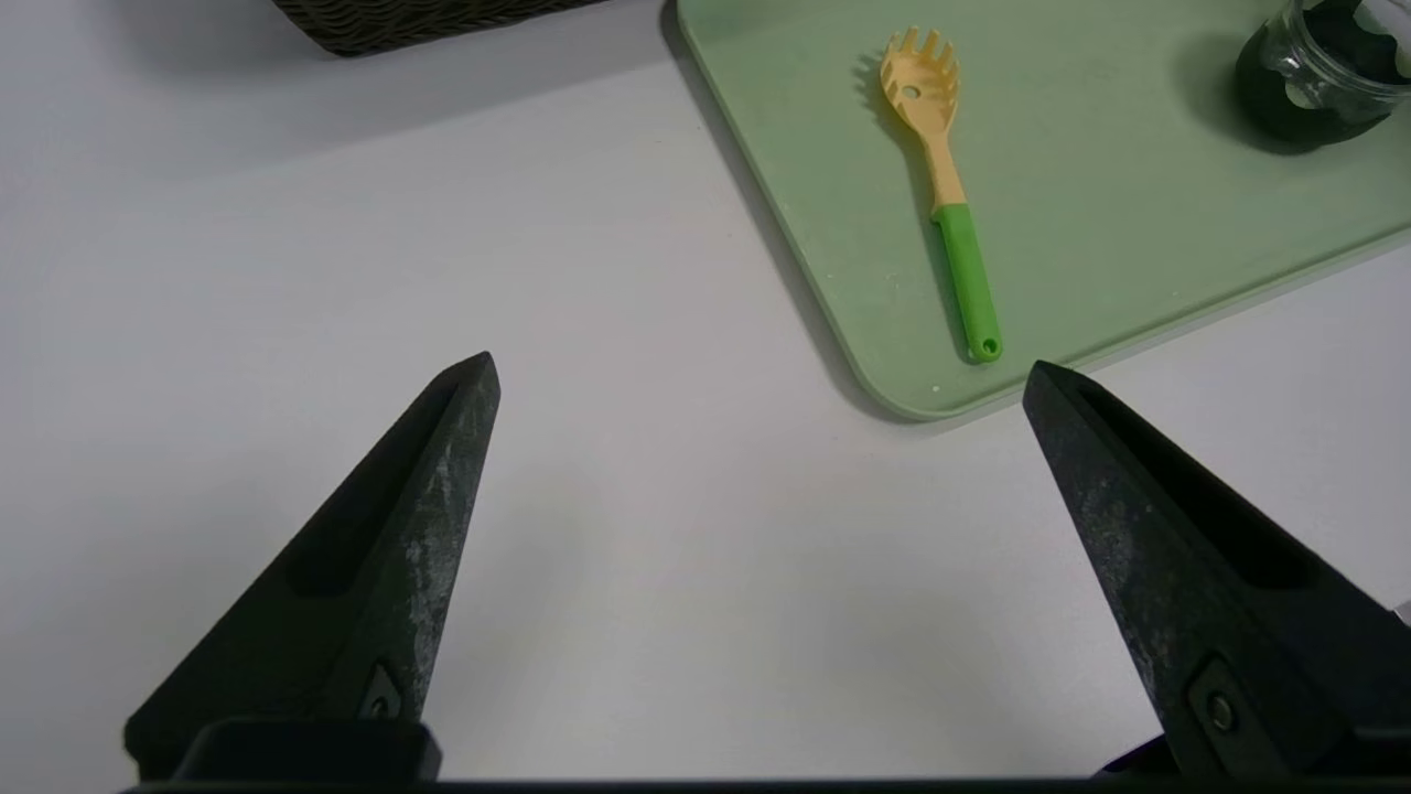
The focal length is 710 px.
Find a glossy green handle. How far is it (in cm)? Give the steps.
Position in the image: (952, 216)
Endpoints: (949, 205), (988, 361)
Size in pixels = sqrt((988 - 949)^2 + (361 - 205)^2) = 161 px
Physical size: about 7.6 cm
Depth = focal length * physical size / size in pixels = 710 * 7.6 / 161 = 33.5 cm
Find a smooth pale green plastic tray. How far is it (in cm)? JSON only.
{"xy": [1149, 218], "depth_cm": 35.1}
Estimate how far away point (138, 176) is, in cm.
31.4
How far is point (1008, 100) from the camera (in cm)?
36.9
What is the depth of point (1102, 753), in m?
0.27
